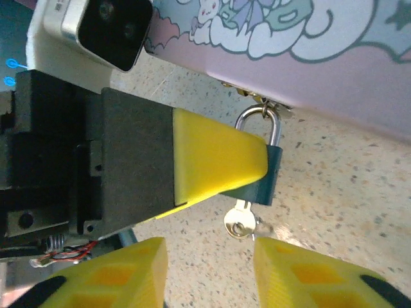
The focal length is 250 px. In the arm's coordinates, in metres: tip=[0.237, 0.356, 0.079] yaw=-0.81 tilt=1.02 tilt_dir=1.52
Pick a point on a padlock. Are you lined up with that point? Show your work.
Padlock: at (268, 178)
Going straight down, the gripper lands at: (305, 235)
Offset right in the image ≈ 0.016 m, ignoring height (the point only appears left of the landing spot because of the viewpoint)
Offset up in the image ≈ 0.027 m
Image right, in the arm's axes = (cos(yaw), sin(yaw)) = (cos(-0.81), sin(-0.81)) = (0.689, -0.724)
Image up, in the arm's axes = (-sin(yaw), cos(yaw)) = (0.724, 0.689)
Move = offset right × image right + offset up × image up = 0.016 × (0.689, -0.724) + 0.027 × (0.724, 0.689) = (0.031, 0.007) m
Target = tip + move = (0.237, 0.356) + (0.031, 0.007) = (0.268, 0.363) m
Distance to move = √(0.031² + 0.007²) = 0.032 m
Lined up (within 0.02 m)? 0.032 ≥ 0.02, so no
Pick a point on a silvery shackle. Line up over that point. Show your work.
Silvery shackle: at (276, 131)
Going straight down, the gripper lands at: (305, 235)
Offset right in the image ≈ 0.019 m, ignoring height (the point only appears left of the landing spot because of the viewpoint)
Offset up in the image ≈ 0.045 m
Image right, in the arm's axes = (cos(yaw), sin(yaw)) = (cos(-0.81), sin(-0.81)) = (0.689, -0.724)
Image up, in the arm's axes = (-sin(yaw), cos(yaw)) = (0.724, 0.689)
Move = offset right × image right + offset up × image up = 0.019 × (0.689, -0.724) + 0.045 × (0.724, 0.689) = (0.046, 0.017) m
Target = tip + move = (0.237, 0.356) + (0.046, 0.017) = (0.283, 0.373) m
Distance to move = √(0.046² + 0.017²) = 0.049 m
Lined up already (within 0.02 m)? 0.049 ≥ 0.02, so no
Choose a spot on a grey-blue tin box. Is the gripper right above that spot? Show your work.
Grey-blue tin box: at (334, 71)
Going straight down, the gripper lands at: (305, 235)
Offset right in the image ≈ 0.053 m
Offset up in the image ≈ 0.047 m
Image right, in the arm's axes = (cos(yaw), sin(yaw)) = (cos(-0.81), sin(-0.81)) = (0.689, -0.724)
Image up, in the arm's axes = (-sin(yaw), cos(yaw)) = (0.724, 0.689)
Move = offset right × image right + offset up × image up = 0.053 × (0.689, -0.724) + 0.047 × (0.724, 0.689) = (0.071, -0.006) m
Target = tip + move = (0.237, 0.356) + (0.071, -0.006) = (0.308, 0.350) m
Distance to move = √(0.071² + (-0.006)²) = 0.071 m
Lined up (within 0.02 m)? 0.071 ≥ 0.02, so no
